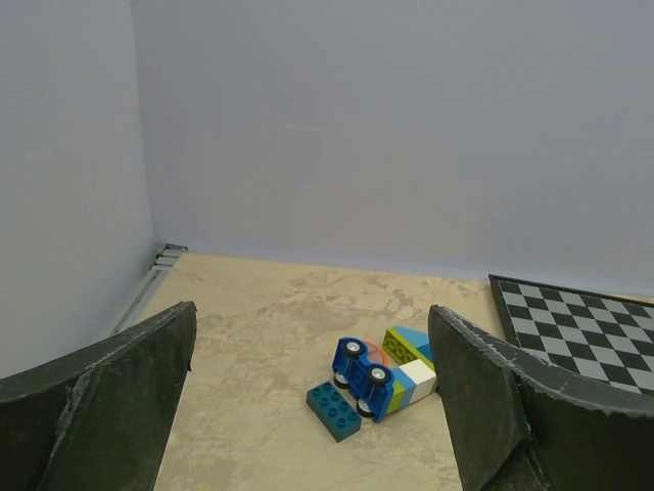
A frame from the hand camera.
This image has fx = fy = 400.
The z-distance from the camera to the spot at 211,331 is 0.553 m.
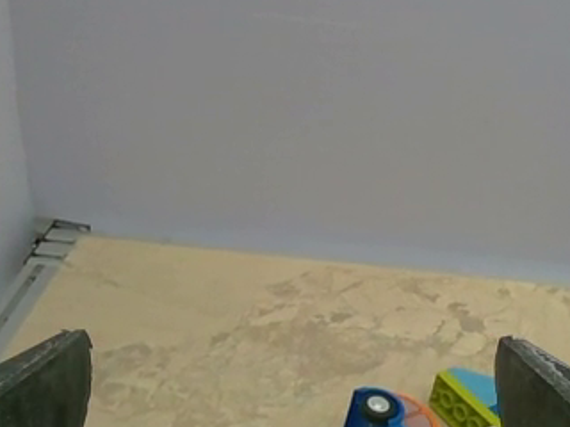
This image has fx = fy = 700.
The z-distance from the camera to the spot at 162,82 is 0.693 m.
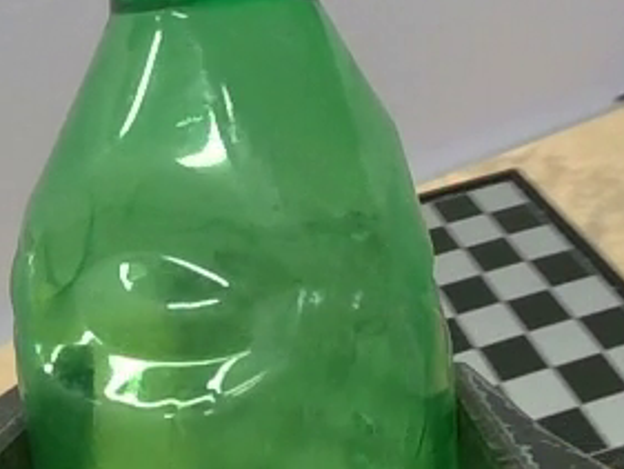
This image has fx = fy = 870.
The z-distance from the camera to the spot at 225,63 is 0.098 m.
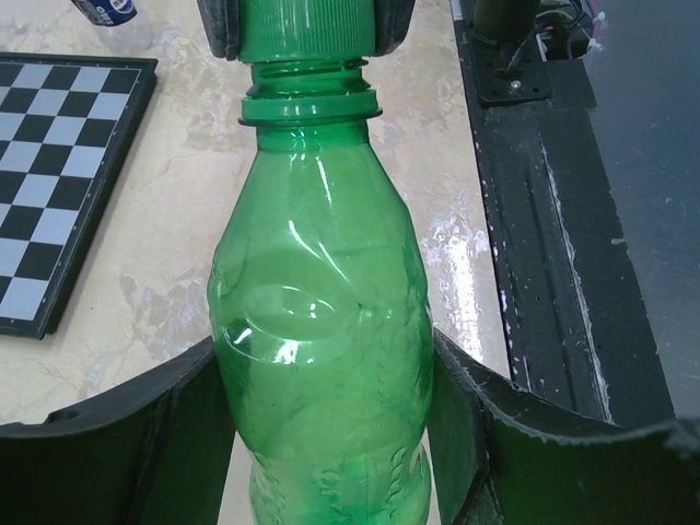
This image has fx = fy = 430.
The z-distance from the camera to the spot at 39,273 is 0.375 m.
